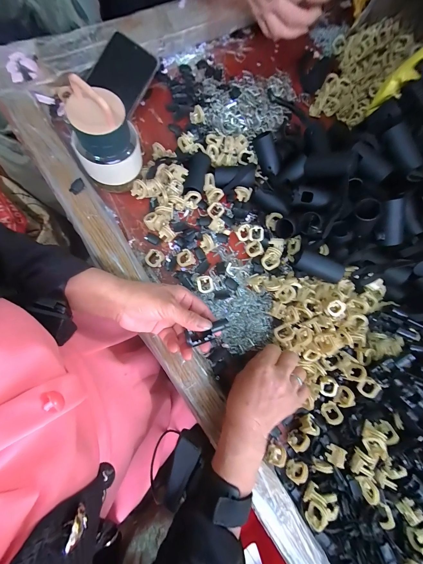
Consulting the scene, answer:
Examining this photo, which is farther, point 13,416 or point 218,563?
point 218,563

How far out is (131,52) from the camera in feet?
1.213

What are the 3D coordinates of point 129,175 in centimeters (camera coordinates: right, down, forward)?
(-11.1, -14.4, 32.3)

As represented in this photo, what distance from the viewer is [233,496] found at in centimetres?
22.7

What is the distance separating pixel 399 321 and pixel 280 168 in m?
0.281

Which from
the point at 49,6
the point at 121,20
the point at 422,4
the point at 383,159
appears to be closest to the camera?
the point at 383,159

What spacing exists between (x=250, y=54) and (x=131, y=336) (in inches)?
21.26

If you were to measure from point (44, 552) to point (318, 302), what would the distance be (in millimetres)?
336

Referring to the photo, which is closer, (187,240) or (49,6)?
(187,240)

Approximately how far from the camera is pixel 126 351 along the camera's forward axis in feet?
1.131

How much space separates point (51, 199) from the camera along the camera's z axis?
0.764 metres

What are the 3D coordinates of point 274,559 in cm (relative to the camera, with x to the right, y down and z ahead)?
(16.6, 73.6, 63.2)

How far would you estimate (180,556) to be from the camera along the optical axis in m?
0.213

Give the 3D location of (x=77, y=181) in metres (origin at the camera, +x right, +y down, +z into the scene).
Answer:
(-0.188, -0.141, 0.334)

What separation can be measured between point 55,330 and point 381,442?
1.331ft

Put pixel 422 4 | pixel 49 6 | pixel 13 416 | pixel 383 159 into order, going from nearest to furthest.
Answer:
pixel 13 416
pixel 383 159
pixel 422 4
pixel 49 6

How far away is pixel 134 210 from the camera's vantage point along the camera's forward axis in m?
0.360

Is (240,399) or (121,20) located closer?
(240,399)

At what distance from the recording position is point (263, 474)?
11.72 inches

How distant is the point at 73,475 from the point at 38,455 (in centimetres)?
2.7

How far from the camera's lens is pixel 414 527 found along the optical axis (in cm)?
29.0

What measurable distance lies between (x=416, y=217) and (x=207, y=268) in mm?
289

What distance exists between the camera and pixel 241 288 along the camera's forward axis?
0.351 m
